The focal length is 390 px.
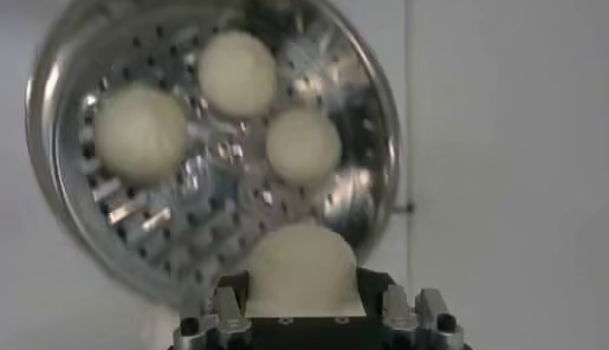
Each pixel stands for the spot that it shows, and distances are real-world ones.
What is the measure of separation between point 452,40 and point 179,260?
1.702 feet

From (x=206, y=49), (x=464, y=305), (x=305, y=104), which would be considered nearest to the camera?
(x=206, y=49)

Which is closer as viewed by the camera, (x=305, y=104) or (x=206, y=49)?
(x=206, y=49)

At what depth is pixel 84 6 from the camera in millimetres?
280

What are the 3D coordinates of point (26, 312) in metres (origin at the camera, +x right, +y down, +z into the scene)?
(-0.297, 0.147, 0.393)

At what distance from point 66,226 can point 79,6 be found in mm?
160

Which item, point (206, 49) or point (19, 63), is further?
point (19, 63)

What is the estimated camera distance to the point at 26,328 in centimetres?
38.9

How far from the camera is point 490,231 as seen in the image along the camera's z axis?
1.608 feet

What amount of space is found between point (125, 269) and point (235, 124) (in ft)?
0.537

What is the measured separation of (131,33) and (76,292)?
0.933 feet

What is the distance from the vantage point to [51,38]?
0.259m

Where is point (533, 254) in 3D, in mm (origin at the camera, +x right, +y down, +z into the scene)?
(252, 88, 433)

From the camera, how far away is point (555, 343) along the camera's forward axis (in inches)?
15.56

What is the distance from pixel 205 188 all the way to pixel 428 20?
51.5 cm

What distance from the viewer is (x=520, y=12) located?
51.2cm

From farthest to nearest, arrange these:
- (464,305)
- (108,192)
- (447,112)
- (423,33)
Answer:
1. (423,33)
2. (447,112)
3. (464,305)
4. (108,192)

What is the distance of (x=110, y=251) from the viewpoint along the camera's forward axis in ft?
0.983

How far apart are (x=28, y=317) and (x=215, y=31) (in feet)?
1.179

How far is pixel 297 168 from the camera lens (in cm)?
36.9

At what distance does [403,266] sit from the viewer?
0.591 meters

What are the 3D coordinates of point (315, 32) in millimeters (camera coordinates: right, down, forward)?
(10, -139, 388)

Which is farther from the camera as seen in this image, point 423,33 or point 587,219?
point 423,33
